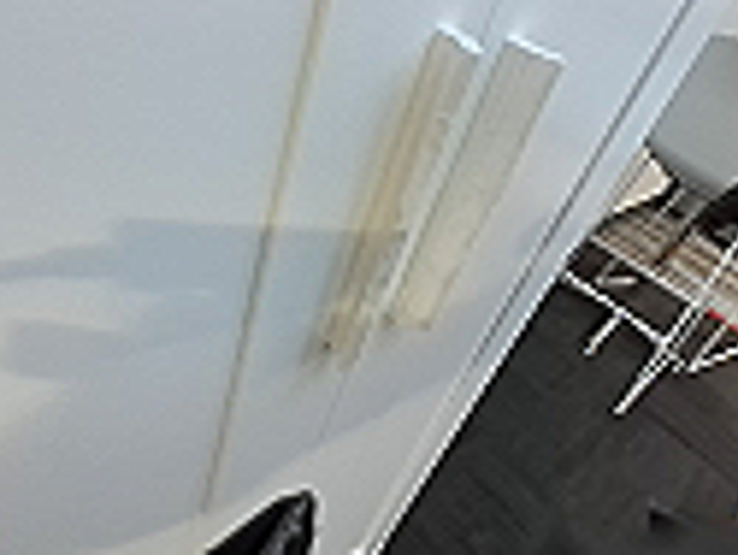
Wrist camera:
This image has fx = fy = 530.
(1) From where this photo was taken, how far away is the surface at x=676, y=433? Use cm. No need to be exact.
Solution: Approx. 174 cm
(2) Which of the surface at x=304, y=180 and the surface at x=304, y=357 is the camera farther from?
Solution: The surface at x=304, y=357
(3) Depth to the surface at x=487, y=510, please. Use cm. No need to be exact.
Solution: Approx. 133 cm
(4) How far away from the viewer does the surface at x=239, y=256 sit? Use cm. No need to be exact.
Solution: Approx. 26 cm
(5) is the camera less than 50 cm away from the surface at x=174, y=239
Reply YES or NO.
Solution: YES
